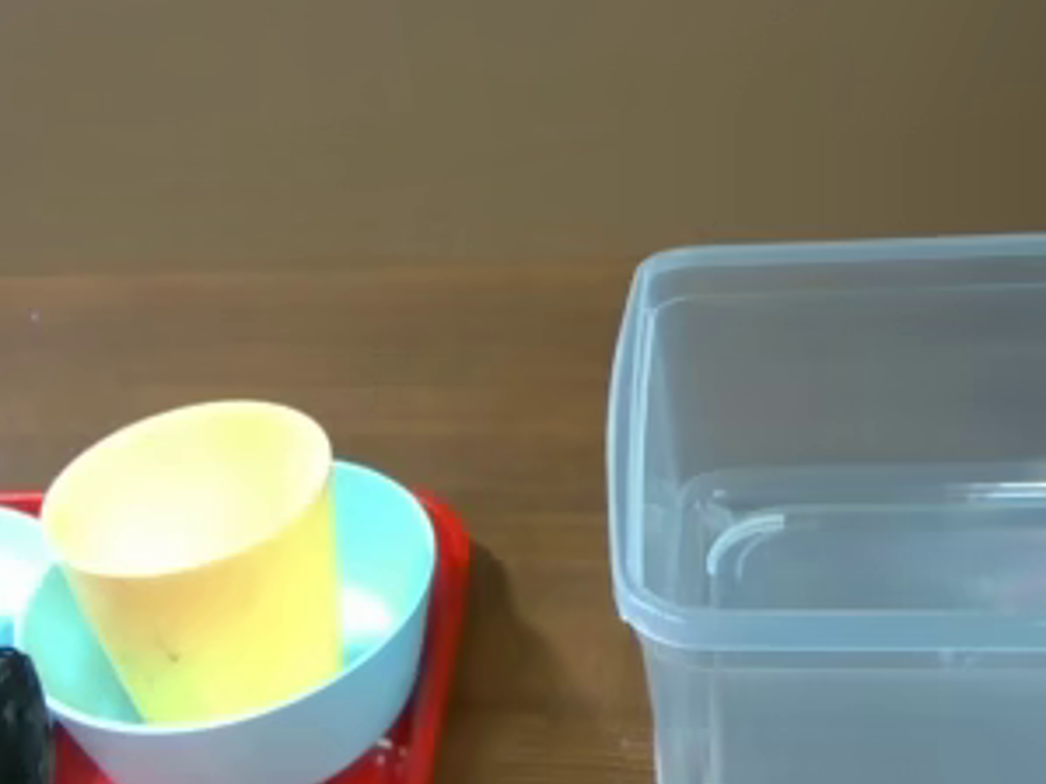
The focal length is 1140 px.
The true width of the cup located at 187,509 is 6.5 cm.
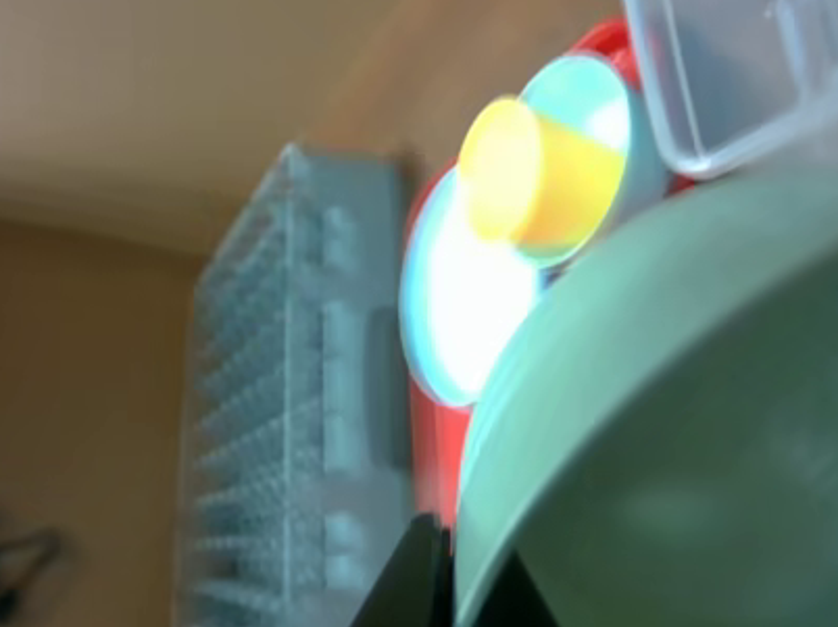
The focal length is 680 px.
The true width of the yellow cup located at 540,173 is 6.5 cm.
